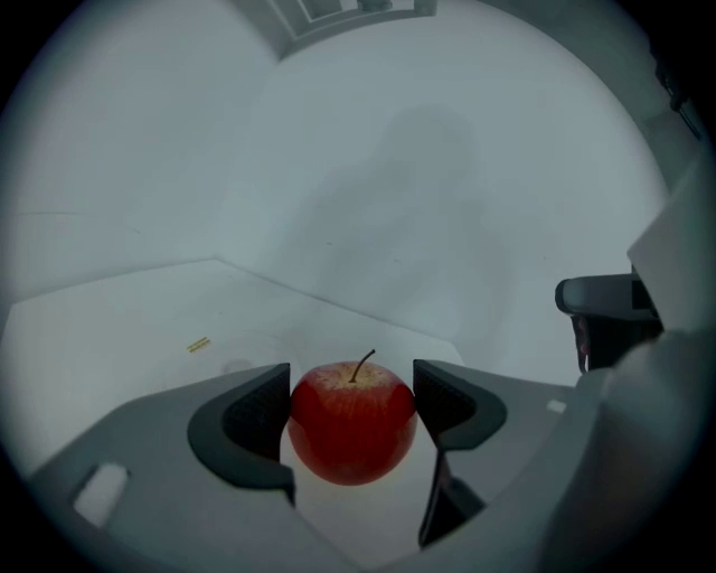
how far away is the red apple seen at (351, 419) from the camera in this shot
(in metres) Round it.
About 0.06 metres.
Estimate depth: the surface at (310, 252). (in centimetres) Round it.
About 44 centimetres.
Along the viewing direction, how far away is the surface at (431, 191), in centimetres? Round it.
About 37 centimetres.
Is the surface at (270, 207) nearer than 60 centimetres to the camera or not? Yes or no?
Yes.
